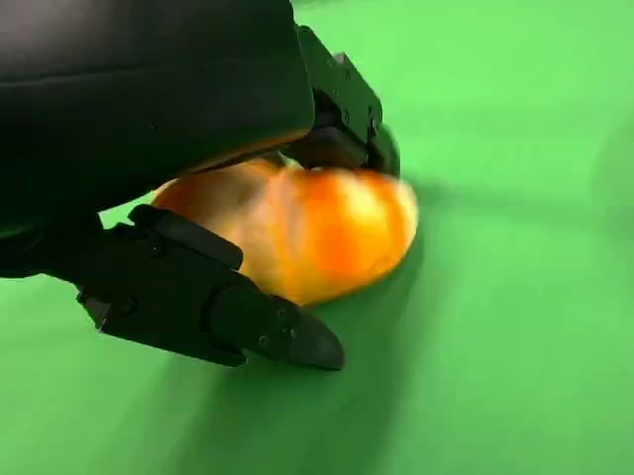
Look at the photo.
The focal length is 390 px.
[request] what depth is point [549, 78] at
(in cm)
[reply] The estimated depth of point [549, 78] from the camera is 19.1 centimetres.
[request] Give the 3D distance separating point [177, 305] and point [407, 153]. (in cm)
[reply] Measured in 3D, the distance from point [177, 305] to point [407, 153] is 13.8 centimetres.
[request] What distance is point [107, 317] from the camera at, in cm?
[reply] Measured from the camera, point [107, 317] is 7.7 centimetres away.
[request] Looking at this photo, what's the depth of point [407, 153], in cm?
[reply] Looking through the camera, point [407, 153] is about 18.9 centimetres away.
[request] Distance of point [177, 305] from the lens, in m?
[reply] From the lens, point [177, 305] is about 0.086 metres away.
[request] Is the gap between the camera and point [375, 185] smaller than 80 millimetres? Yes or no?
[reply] No.
